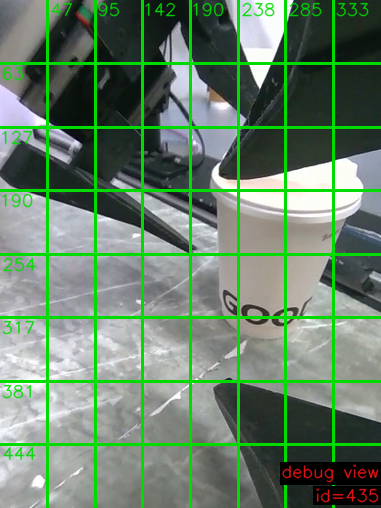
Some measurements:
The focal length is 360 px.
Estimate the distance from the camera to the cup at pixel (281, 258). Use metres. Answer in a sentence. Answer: The cup at pixel (281, 258) sits about 0.206 meters away.
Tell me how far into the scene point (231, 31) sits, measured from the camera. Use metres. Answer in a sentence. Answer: I'd estimate 0.187 meters.
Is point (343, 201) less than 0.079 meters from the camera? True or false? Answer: False.
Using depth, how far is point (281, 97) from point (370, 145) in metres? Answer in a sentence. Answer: It's about 0.042 meters.
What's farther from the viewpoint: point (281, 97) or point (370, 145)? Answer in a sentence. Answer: The farther one is point (370, 145).
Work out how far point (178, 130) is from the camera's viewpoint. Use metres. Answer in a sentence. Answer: I'd say 0.713 meters.
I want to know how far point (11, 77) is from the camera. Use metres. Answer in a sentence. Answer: I'd estimate 0.159 meters.
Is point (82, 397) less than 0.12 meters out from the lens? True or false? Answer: False.
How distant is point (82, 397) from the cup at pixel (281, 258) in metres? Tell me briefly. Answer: About 0.145 meters, straight-line.
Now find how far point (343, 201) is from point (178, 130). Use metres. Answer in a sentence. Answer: The distance is about 0.575 meters.
